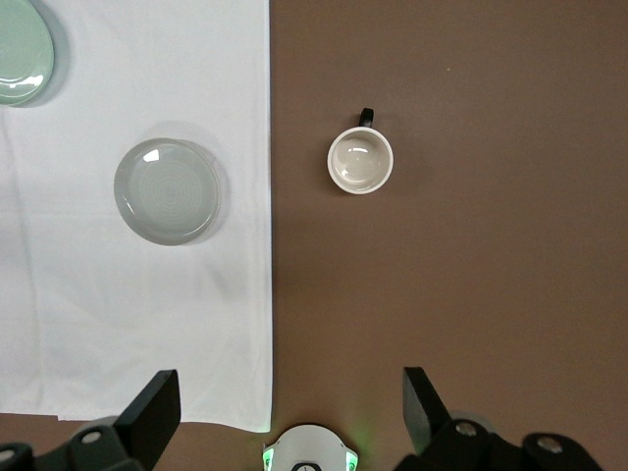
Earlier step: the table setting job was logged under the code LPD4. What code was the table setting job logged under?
LPD4
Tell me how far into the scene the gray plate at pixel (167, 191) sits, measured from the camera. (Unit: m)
0.66
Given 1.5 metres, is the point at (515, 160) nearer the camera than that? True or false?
true
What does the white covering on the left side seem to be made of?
Fabric
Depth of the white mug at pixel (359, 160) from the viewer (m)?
0.63
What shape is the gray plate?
Round
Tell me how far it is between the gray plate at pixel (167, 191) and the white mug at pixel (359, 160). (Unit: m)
0.33
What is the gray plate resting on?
A white cloth
